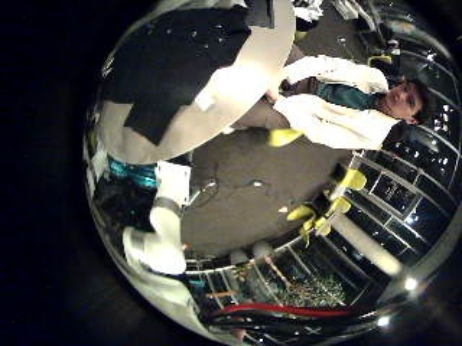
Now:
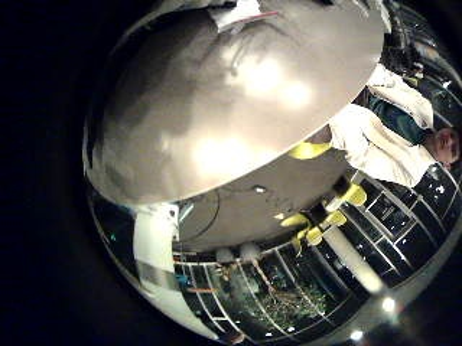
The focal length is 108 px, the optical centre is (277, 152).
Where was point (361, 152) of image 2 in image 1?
[313, 128]
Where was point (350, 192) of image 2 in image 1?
[348, 177]
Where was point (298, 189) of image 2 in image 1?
[294, 180]
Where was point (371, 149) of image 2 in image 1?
[324, 124]
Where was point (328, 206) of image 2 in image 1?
[332, 196]
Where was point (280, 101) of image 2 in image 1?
[222, 109]
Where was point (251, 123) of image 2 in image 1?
[214, 117]
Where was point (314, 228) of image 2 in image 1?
[320, 218]
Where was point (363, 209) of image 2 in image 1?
[365, 192]
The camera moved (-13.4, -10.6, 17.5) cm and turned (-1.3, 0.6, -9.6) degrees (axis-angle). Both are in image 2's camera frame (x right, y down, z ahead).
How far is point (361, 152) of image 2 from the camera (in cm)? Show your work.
Match in image 1: (313, 128)
Lens distortion: too large to triangulate
Depth by eye ~ 36.8 cm
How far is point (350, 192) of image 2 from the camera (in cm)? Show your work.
Match in image 1: (348, 177)
Lens distortion: too large to triangulate
Depth by eye ~ 205.4 cm
